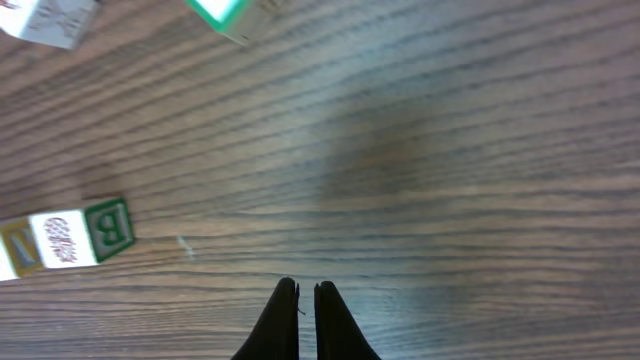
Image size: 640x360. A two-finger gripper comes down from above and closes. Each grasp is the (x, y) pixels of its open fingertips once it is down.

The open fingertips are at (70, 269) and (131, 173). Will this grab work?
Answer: Yes

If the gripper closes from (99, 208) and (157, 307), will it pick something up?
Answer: No

